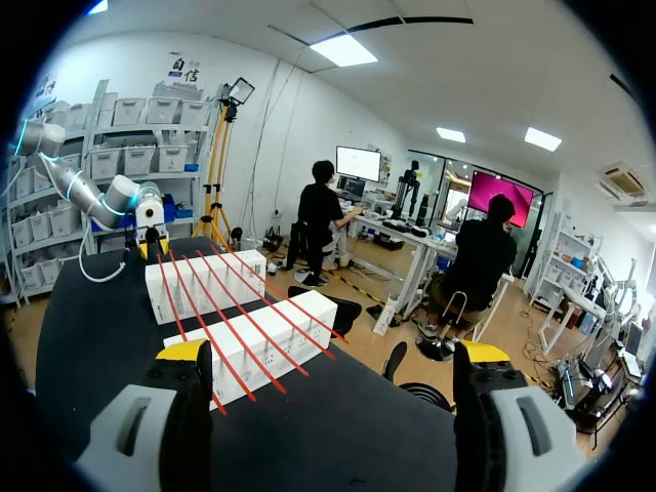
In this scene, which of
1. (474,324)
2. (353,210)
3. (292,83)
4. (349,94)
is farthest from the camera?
(349,94)

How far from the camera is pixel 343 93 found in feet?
9.953

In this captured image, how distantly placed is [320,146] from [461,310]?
3.080m

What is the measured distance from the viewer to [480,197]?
1579mm

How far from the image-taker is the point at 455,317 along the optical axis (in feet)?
4.127

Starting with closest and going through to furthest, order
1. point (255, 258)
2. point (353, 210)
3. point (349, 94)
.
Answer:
point (255, 258) → point (353, 210) → point (349, 94)

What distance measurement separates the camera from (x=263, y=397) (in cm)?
26.5

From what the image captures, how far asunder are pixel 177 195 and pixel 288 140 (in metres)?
1.665

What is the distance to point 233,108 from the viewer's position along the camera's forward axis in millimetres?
1514

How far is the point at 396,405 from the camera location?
0.937 feet

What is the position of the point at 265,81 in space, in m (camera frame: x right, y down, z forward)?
(-0.855, -2.148, 2.010)

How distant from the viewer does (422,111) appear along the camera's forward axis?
2.970 metres

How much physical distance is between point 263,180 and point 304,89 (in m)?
1.515

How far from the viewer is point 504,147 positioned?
279.1 cm

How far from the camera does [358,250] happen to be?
3.540 meters

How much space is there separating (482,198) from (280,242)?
245.4 cm

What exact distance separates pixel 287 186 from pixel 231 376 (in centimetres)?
307.0

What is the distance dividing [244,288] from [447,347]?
165.0cm

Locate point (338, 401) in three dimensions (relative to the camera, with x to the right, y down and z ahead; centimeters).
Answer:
(0.8, 24.1, 28.6)

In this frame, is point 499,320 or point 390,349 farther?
point 499,320

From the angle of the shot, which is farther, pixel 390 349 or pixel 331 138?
pixel 331 138

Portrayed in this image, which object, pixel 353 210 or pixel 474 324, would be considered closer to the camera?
pixel 474 324

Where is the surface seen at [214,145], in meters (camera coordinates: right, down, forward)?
(-1.015, -0.907, 1.482)
